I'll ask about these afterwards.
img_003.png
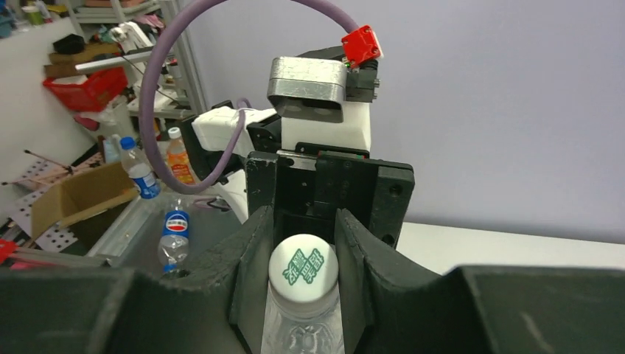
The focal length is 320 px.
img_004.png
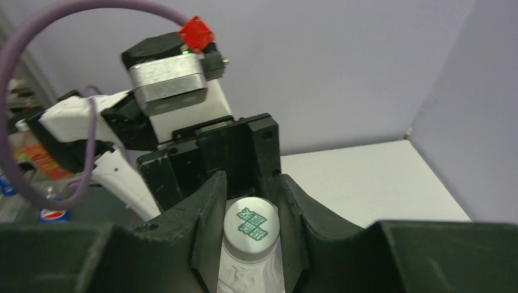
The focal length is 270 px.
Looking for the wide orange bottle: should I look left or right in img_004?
Left

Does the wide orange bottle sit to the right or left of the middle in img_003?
Left

